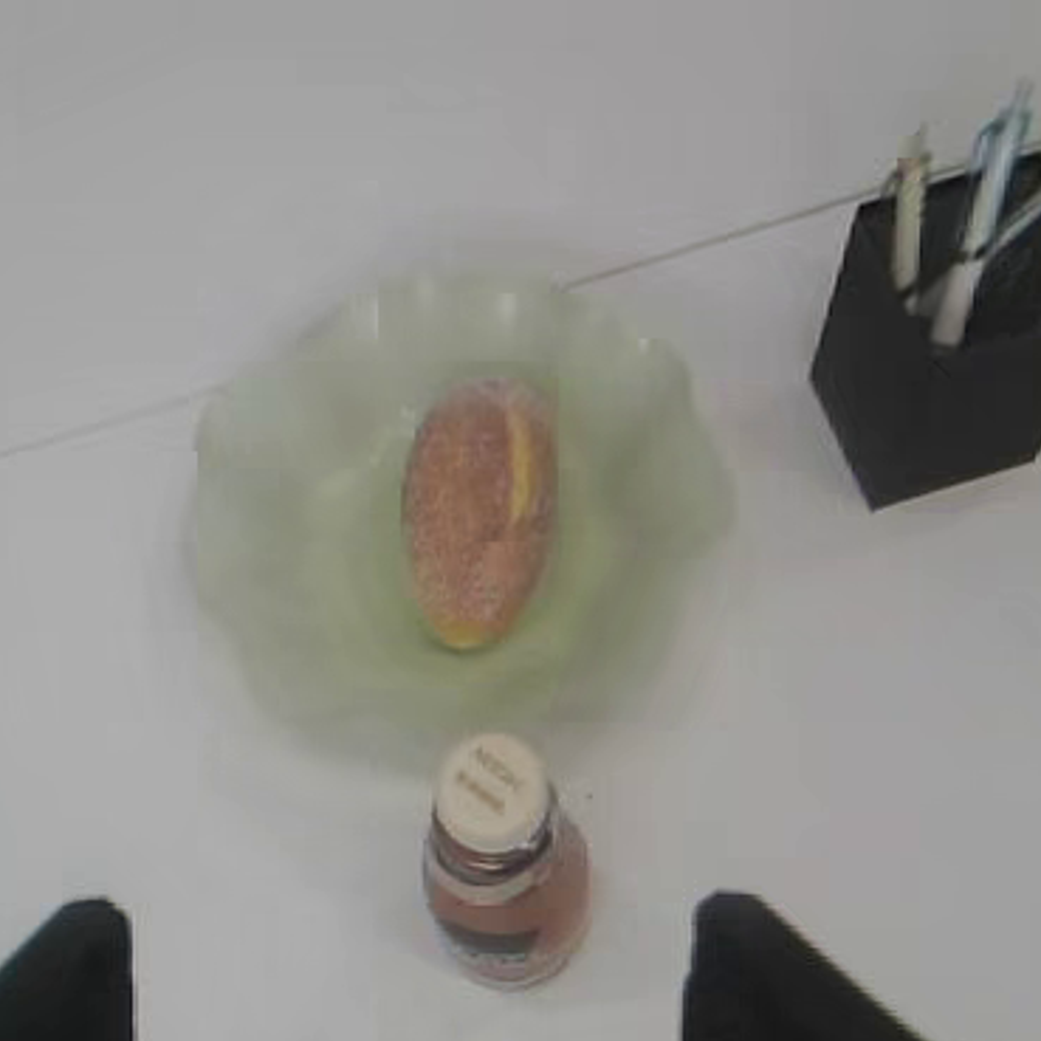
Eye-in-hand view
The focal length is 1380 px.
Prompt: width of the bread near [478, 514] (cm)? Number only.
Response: 6.0

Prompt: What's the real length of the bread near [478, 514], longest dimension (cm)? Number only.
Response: 11.2

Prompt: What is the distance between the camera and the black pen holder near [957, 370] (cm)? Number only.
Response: 49.2

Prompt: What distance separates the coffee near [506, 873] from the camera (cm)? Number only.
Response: 41.3

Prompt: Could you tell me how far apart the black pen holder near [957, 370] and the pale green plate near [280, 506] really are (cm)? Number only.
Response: 26.9

